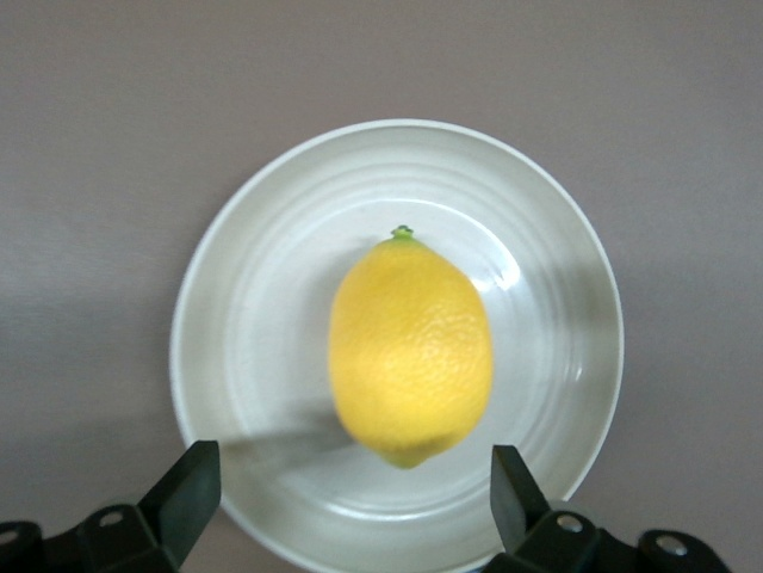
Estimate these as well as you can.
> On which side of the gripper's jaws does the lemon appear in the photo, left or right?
right
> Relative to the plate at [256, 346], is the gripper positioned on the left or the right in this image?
right
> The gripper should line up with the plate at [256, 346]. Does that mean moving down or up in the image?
up
